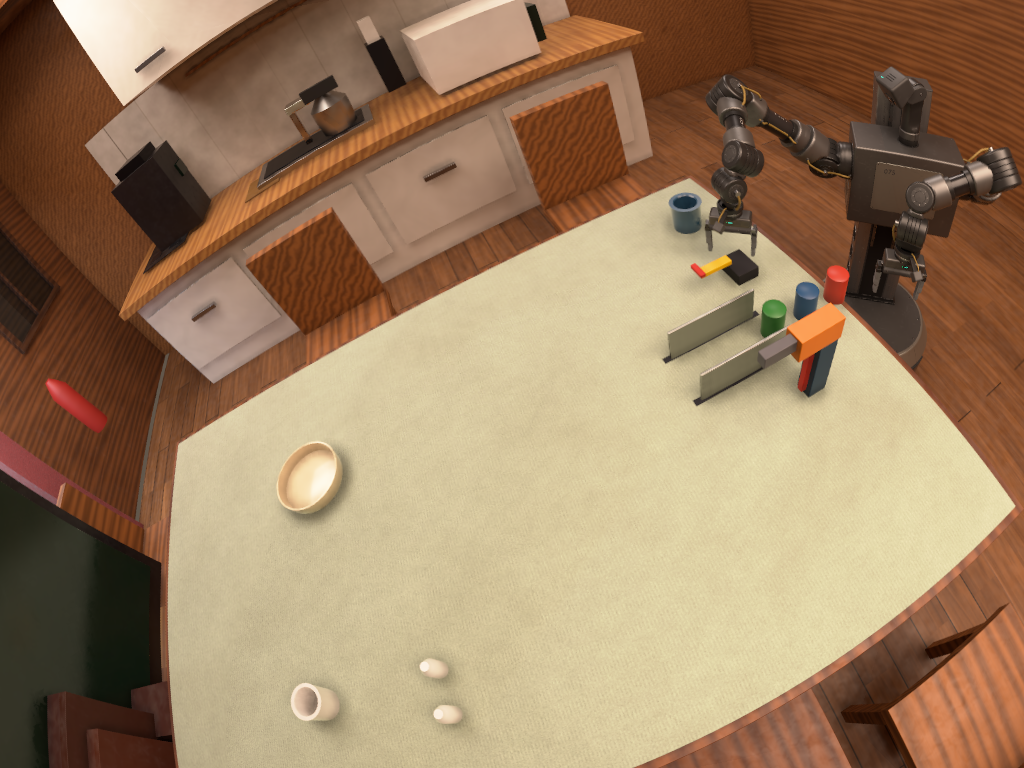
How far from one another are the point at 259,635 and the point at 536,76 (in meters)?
2.77

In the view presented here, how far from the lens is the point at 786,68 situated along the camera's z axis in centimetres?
325.1

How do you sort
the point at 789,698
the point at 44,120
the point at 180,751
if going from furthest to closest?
the point at 44,120 > the point at 180,751 > the point at 789,698

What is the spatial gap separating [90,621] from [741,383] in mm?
2066

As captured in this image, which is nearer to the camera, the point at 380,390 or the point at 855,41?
the point at 380,390

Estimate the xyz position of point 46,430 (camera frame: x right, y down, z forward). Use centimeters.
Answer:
(-287.1, 28.7, 219.2)

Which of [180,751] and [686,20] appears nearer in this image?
[180,751]

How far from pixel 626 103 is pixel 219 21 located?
238.2 centimetres

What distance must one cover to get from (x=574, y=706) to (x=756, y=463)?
1.976 feet

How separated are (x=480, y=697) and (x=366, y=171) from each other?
2614 mm

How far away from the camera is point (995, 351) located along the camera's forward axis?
1.54 metres

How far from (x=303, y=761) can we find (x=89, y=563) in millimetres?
1097

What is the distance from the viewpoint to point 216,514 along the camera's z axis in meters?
1.37

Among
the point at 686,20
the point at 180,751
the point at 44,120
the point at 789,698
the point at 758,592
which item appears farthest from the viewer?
the point at 686,20

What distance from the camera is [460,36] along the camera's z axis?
2.28 meters

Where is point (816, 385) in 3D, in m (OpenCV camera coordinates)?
(0.664, 0.003, 0.972)

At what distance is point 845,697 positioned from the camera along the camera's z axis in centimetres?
114.6

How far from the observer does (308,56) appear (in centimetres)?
261.4

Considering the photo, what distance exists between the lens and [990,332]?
5.242 feet

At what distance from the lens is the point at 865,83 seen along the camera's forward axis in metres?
2.56

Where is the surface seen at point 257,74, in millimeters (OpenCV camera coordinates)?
(-1643, -1997, 2568)

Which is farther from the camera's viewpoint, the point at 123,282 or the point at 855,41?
the point at 123,282

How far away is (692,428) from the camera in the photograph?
3.473 feet
